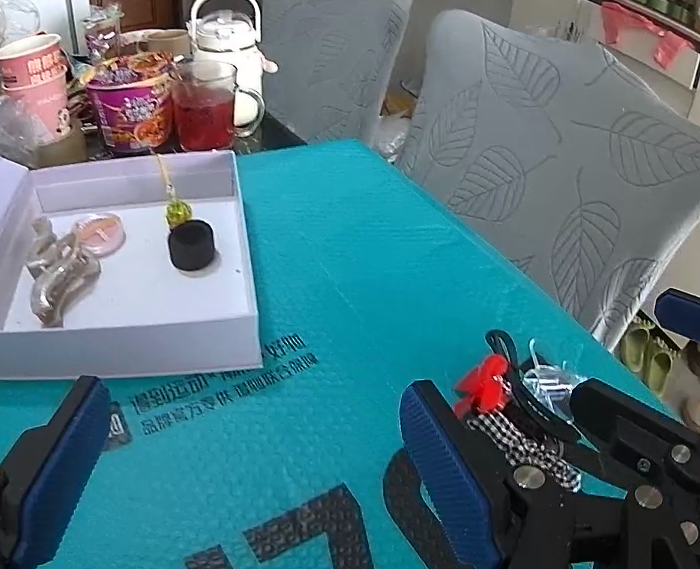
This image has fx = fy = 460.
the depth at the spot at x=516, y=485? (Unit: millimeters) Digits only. 75
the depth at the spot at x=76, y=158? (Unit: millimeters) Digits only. 501
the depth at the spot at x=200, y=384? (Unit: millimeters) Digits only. 312
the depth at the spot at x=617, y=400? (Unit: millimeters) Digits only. 126
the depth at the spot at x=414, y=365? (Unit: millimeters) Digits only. 350
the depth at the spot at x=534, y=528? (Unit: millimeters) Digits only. 64
